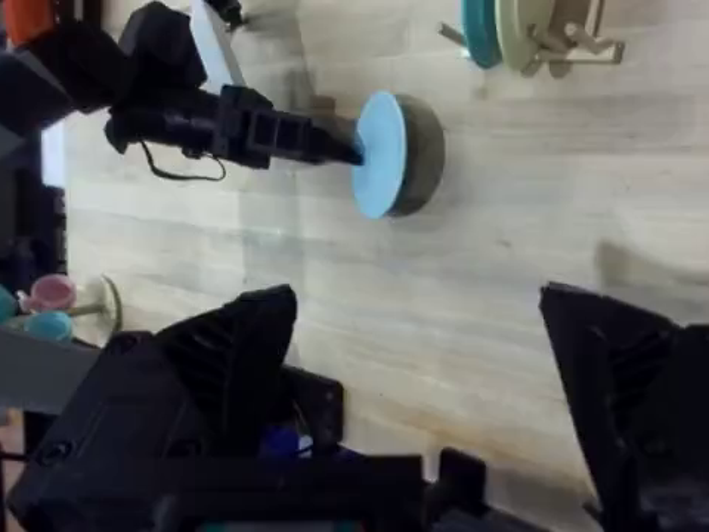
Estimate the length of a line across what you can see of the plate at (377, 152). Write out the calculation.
Actual size: about 11.2 cm
Edge pixels: (375, 218), (386, 91)
Size in the image = sqrt((386 - 375)^2 + (218 - 91)^2) = 127 px
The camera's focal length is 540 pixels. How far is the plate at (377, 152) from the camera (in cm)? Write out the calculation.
Depth = focal length * actual size / size in the image = 540 * 11.2 / 127 = 47.6 cm
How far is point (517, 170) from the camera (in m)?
0.446
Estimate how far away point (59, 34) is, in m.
0.419
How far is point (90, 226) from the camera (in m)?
0.888
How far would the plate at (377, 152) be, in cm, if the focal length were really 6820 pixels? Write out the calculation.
Depth = focal length * actual size / size in the image = 6820 * 11.2 / 127 = 601.4 cm
